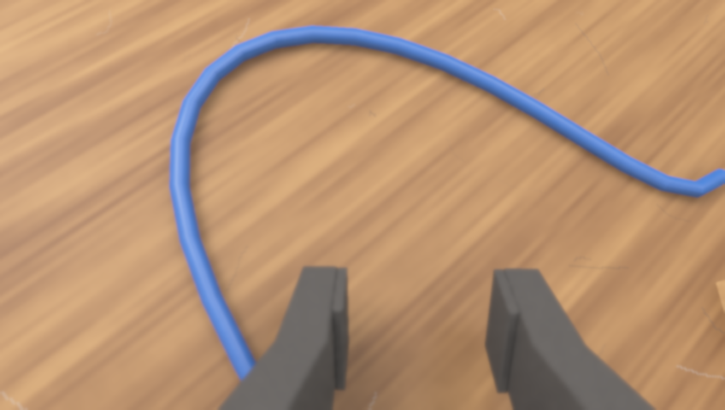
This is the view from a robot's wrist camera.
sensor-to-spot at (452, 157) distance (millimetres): 164
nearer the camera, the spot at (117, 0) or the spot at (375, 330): spot at (375, 330)
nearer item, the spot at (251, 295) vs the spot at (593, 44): spot at (251, 295)
